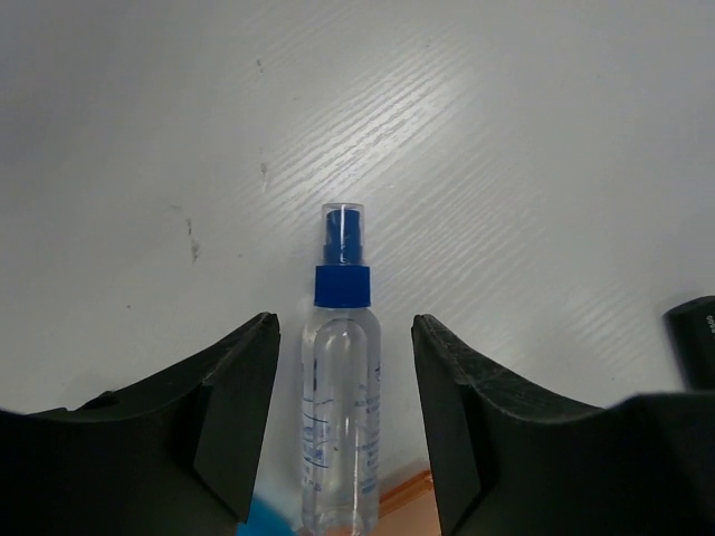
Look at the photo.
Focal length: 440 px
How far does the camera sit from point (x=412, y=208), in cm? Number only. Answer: 17.8
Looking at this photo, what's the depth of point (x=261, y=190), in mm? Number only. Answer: 175
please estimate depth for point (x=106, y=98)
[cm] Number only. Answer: 17.0
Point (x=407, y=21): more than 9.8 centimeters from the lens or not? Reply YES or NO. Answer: YES.
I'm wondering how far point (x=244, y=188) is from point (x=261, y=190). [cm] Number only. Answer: 0.7
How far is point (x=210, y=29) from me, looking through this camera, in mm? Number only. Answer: 170
